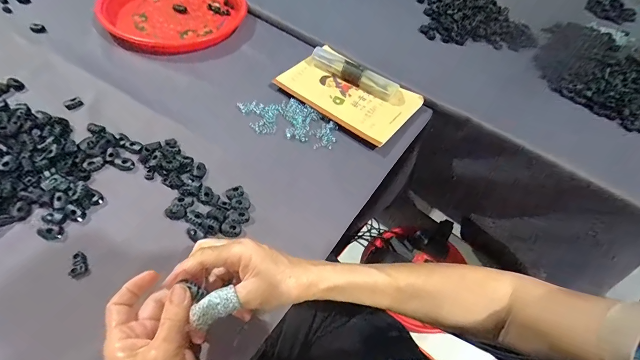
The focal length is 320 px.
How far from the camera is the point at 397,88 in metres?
0.53

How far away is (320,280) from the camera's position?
0.31 metres

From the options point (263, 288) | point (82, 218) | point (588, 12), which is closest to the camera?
point (263, 288)

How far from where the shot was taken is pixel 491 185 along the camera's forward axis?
587mm

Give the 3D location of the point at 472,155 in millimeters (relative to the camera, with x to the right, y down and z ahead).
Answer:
(267, -44, 562)

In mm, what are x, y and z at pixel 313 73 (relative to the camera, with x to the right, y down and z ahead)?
(-11, -183, 552)

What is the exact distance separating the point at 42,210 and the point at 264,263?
0.27 metres

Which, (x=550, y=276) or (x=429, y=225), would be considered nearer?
(x=550, y=276)

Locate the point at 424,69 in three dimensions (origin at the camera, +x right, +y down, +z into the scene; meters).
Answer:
(0.353, -0.373, 1.087)

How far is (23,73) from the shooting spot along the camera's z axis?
1.602 feet

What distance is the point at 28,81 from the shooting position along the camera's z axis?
1.572ft

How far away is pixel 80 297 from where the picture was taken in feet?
1.06

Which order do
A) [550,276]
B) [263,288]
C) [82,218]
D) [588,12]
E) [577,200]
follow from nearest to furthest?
[263,288]
[82,218]
[577,200]
[550,276]
[588,12]

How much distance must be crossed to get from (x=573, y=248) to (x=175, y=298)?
1.972 ft

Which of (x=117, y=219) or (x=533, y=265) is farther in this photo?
(x=533, y=265)

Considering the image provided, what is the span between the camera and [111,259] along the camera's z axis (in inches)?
13.77

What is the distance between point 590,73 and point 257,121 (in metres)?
0.62

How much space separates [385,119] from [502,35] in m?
0.40

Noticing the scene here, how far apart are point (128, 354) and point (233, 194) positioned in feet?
0.64

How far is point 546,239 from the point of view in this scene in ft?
1.84

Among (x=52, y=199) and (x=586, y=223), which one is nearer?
(x=52, y=199)

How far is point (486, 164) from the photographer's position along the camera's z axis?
1.837 ft

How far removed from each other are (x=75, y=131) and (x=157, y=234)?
0.682ft
